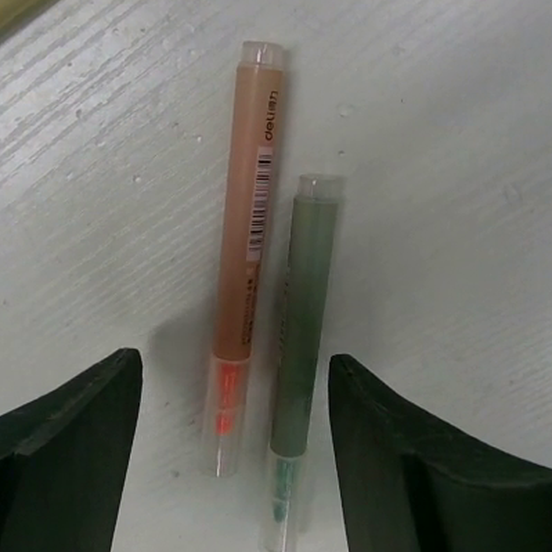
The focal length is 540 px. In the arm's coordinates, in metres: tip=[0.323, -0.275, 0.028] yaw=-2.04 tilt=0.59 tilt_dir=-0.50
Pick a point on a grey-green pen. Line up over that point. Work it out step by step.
Grey-green pen: at (320, 194)
Spot straight below the gripper: (232, 354)
Offset right in the image ≈ 0.023 m
Offset up in the image ≈ 0.044 m
Image right, in the arm's axes = (cos(yaw), sin(yaw)) = (cos(-2.04), sin(-2.04)) = (-0.452, -0.892)
Image up, in the arm's axes = (-sin(yaw), cos(yaw)) = (0.892, -0.452)
Move = offset right * image right + offset up * image up = 0.023 * (-0.452, -0.892) + 0.044 * (0.892, -0.452) = (0.029, -0.040) m
New position = tip + move = (0.323, -0.275) + (0.029, -0.040) = (0.352, -0.315) m
Distance to move = sqrt(0.029^2 + (-0.040)^2) = 0.049 m
Lined up before the move (within 0.02 m)? 0.049 >= 0.02, so no
